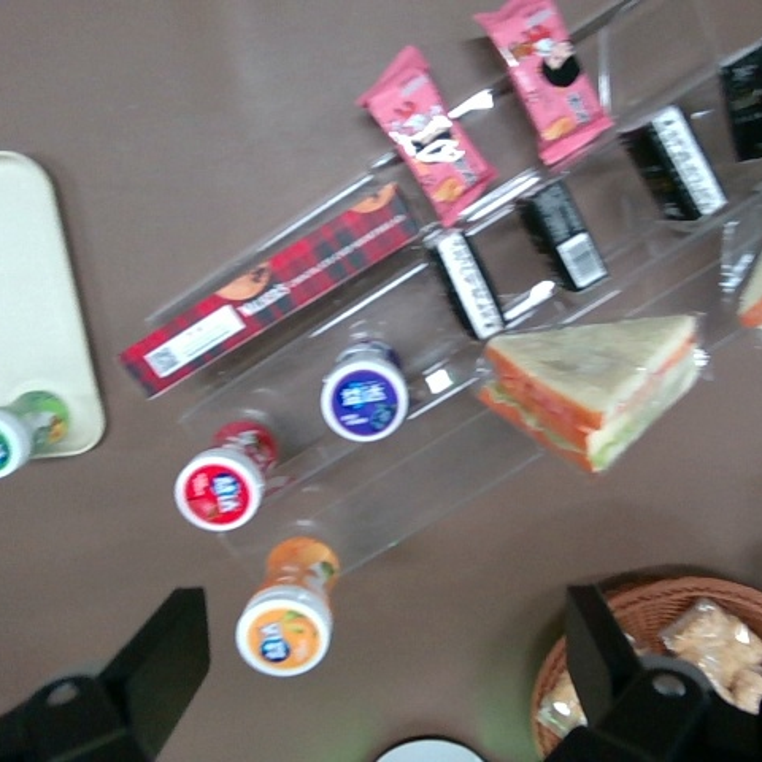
the sandwich @ x=584, y=388 side relative to gripper (left/right): right
gripper-frame up/down to the sandwich @ x=584, y=388: 2.7 centimetres up
remaining gripper advance to the sandwich @ x=584, y=388: 18.1 centimetres
